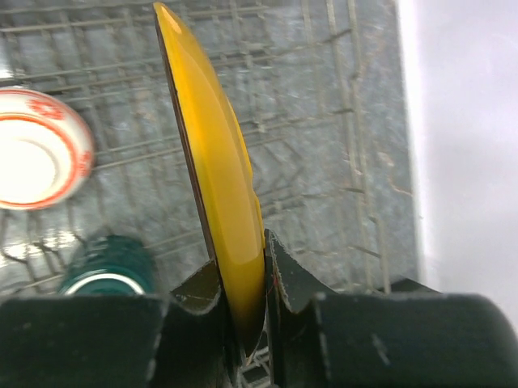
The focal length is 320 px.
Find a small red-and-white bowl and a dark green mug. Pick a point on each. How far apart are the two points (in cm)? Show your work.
Small red-and-white bowl: at (45, 139), depth ≈ 26.0 cm
Dark green mug: at (112, 264), depth ≈ 27.4 cm
Gap across the image ≈ 11.8 cm
Depth gap = 27.4 - 26.0 = 1.4 cm
Straight-line distance = √(gap across the image² + depth gap²) = √(11.8² + 1.4²) = 11.9 cm
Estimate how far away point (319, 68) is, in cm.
43.3
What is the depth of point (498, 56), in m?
0.400
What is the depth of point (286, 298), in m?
0.072
